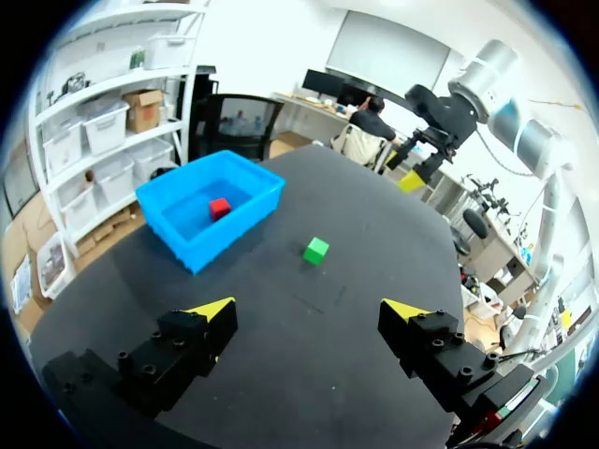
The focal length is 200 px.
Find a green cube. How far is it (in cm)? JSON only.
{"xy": [316, 250], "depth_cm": 32.1}
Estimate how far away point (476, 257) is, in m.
1.448
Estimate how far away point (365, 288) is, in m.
0.330
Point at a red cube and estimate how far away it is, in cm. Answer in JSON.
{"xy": [220, 207], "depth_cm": 31.4}
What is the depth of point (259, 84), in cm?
199.4
